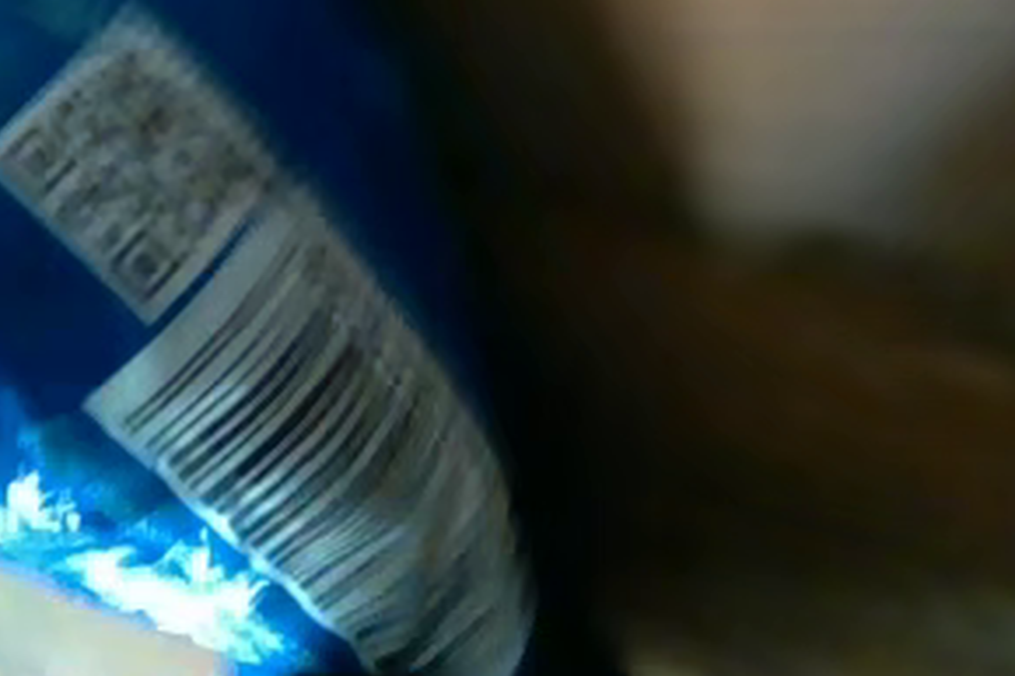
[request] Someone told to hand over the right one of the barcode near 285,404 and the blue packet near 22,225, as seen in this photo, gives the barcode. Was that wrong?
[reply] no
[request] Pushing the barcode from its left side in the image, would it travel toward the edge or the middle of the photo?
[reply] the middle
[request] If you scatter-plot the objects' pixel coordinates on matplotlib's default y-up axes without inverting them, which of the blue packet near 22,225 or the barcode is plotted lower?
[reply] the blue packet
